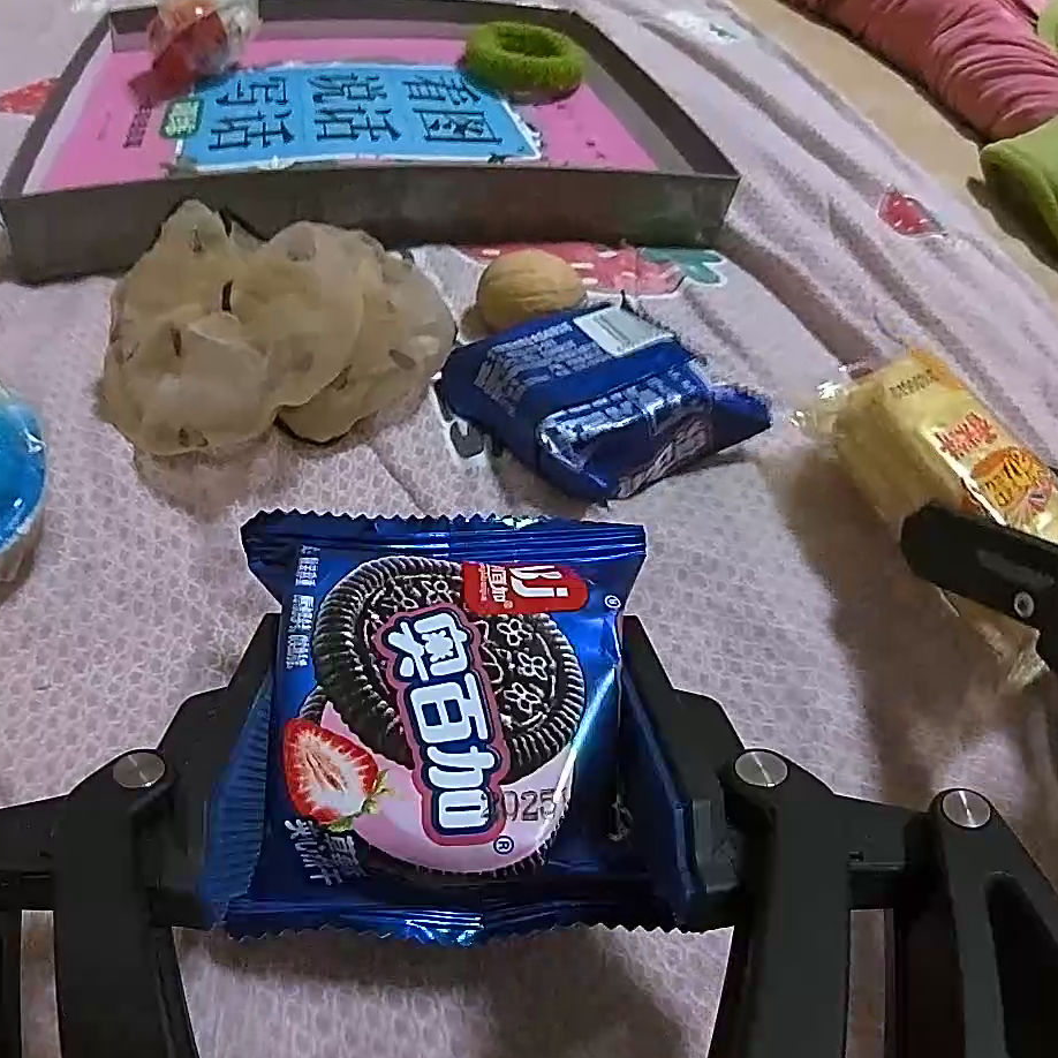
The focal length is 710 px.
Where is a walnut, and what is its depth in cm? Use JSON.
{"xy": [528, 289], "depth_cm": 21.7}
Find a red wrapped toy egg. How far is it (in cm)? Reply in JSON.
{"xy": [199, 33], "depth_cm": 30.8}
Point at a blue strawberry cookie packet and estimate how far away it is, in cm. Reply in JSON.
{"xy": [441, 719], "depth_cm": 9.5}
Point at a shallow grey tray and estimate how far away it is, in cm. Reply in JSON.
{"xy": [378, 212], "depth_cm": 25.7}
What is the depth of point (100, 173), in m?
0.271
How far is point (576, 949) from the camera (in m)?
0.107
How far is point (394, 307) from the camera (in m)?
0.185
